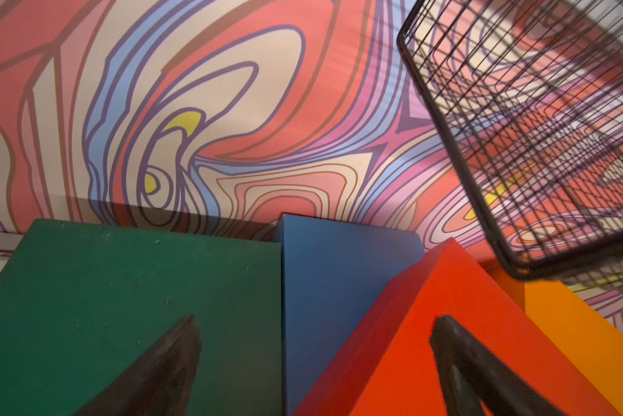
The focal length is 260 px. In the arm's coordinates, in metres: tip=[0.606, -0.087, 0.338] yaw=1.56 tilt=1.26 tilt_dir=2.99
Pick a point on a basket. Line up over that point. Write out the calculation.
Basket: pixel (540, 45)
Going straight down, the gripper lands at: (223, 395)
Gap right in the picture ≈ 0.178 m
Gap up in the picture ≈ 0.211 m
Picture right, in the arm's axes = (cos(yaw), sin(yaw)) = (cos(1.56), sin(1.56)) = (0.011, 1.000)
Picture up, in the arm's axes = (-sin(yaw), cos(yaw)) = (-1.000, 0.011)
Move = gap right × picture right + gap up × picture up = 0.178 × (0.011, 1.000) + 0.211 × (-1.000, 0.011) = (-0.209, 0.180) m
Target = tip + move = (0.606, -0.087) + (-0.209, 0.180) = (0.397, 0.093) m
Length of the move = √((-0.209)² + 0.180²) = 0.276 m
Lined up to begin with (within 0.02 m)? 0.276 ≥ 0.02, so no
